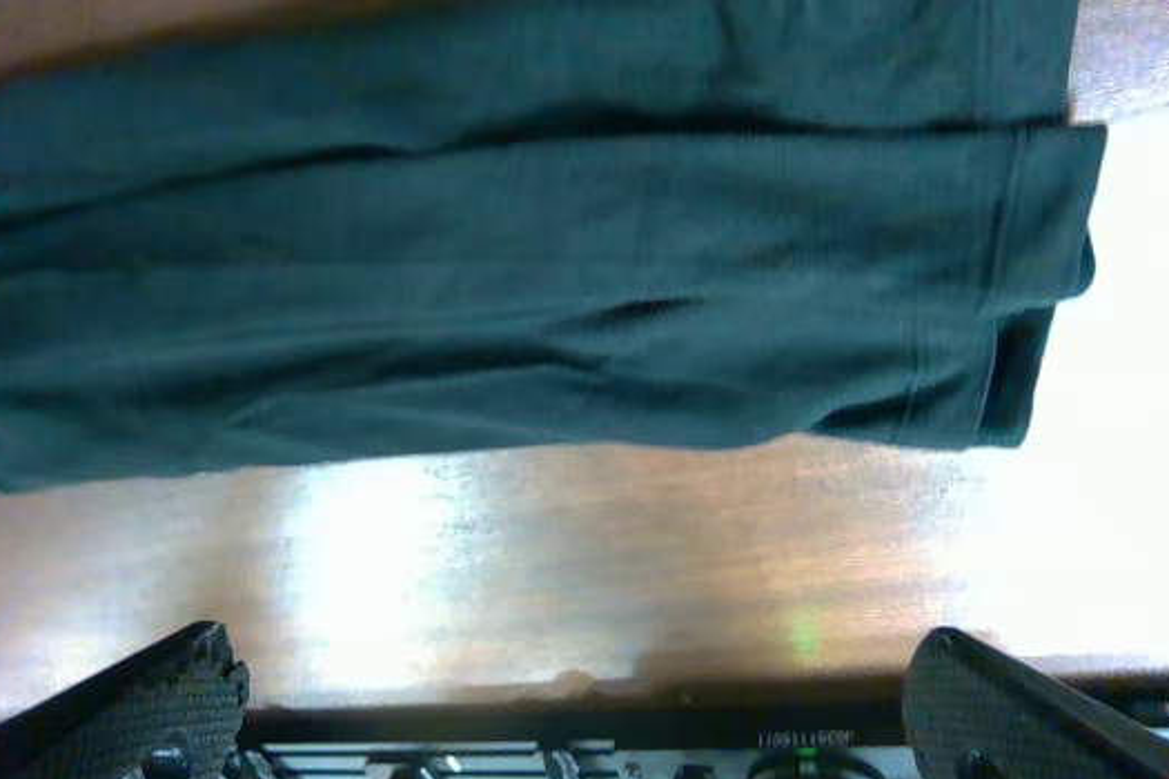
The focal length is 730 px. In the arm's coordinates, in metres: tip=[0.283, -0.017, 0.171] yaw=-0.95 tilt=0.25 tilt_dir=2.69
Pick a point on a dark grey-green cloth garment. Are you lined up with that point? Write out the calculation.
Dark grey-green cloth garment: pixel (691, 223)
Going straight down, the gripper lands at: (689, 247)
Error right in the picture ≈ 0.000 m
Error up in the picture ≈ 0.007 m
Picture right, in the arm's axes = (cos(yaw), sin(yaw)) = (cos(-0.95), sin(-0.95)) = (0.582, -0.813)
Picture up, in the arm's axes = (-sin(yaw), cos(yaw)) = (0.813, 0.582)
Move = error right × picture right + error up × picture up = 0.000 × (0.582, -0.813) + 0.007 × (0.813, 0.582) = (0.006, 0.004) m
Target = tip + move = (0.283, -0.017) + (0.006, 0.004) = (0.289, -0.013) m
Length of the move = √(0.006² + 0.004²) = 0.007 m
Lined up (within 0.02 m)? 0.007 < 0.02, so yes
